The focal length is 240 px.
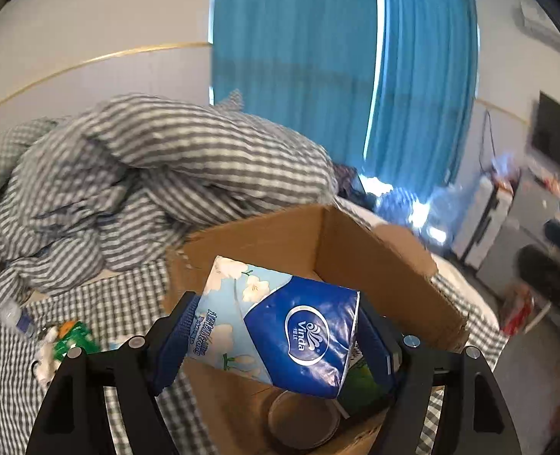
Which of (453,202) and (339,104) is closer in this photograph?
(453,202)

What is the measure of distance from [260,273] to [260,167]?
9.86 inches

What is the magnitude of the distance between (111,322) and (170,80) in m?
1.174

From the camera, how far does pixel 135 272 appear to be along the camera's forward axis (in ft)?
1.334

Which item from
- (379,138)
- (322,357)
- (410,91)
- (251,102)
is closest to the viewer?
(322,357)

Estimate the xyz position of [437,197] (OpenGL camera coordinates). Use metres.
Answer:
(1.167, 0.226, -1.461)

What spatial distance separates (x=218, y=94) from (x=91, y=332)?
1332mm

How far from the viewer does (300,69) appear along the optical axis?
4.591 feet

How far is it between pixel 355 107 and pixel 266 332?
7.225ft

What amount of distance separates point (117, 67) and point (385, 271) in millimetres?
1354

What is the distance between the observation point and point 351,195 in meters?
1.989

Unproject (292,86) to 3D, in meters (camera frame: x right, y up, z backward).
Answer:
(0.094, 0.993, -1.452)

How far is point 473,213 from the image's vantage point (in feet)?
3.976

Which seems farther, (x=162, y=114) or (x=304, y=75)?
(x=304, y=75)

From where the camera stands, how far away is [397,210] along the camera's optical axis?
64.27 inches

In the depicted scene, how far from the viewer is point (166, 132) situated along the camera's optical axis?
0.291m

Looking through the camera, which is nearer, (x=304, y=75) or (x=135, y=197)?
(x=135, y=197)

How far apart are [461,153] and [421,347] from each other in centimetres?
205.2

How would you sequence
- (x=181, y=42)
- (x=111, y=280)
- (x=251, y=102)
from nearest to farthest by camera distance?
(x=111, y=280) → (x=181, y=42) → (x=251, y=102)

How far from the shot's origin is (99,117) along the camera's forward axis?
261 mm

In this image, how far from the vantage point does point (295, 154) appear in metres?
0.382

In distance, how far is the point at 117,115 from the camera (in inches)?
10.74

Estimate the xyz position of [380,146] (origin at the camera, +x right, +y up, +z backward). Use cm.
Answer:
(100.3, 80.9, -209.9)
